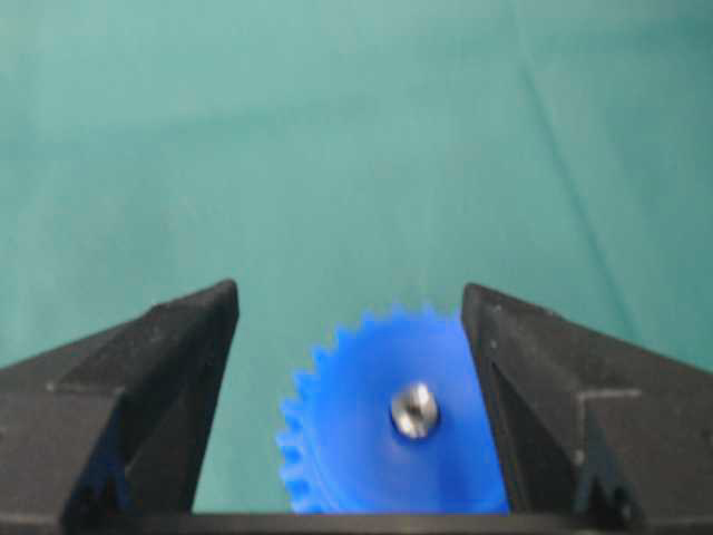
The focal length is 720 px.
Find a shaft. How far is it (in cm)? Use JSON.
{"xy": [416, 409], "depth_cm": 18.7}
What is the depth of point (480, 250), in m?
0.264
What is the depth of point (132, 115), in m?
0.310
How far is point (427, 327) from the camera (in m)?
0.202
